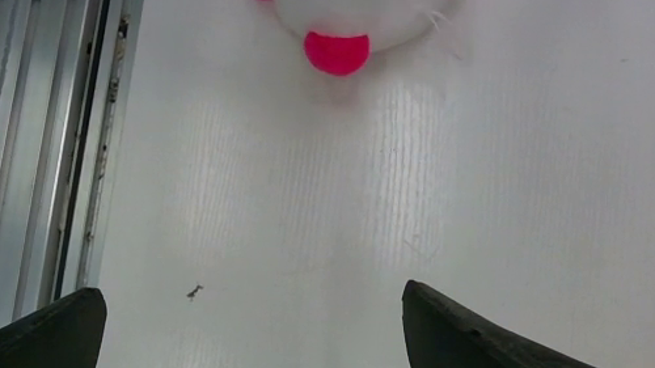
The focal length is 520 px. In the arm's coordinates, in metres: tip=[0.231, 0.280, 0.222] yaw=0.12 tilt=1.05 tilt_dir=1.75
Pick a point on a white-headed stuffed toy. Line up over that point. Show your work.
White-headed stuffed toy: pixel (347, 17)
Where the gripper would land: (292, 311)
Gap right in the image ≈ 0.039 m
Gap up in the image ≈ 0.177 m
Image right, in the arm's axes = (cos(yaw), sin(yaw)) = (cos(0.12), sin(0.12)) = (0.993, 0.120)
Image up, in the arm's axes = (-sin(yaw), cos(yaw)) = (-0.120, 0.993)
Move = gap right · image right + gap up · image up = 0.039 · (0.993, 0.120) + 0.177 · (-0.120, 0.993) = (0.017, 0.180) m
Target = tip + move = (0.231, 0.280) + (0.017, 0.180) = (0.248, 0.460) m
Length of the move = √(0.017² + 0.180²) = 0.181 m
Lined up before moving (within 0.02 m)? 0.181 ≥ 0.02, so no
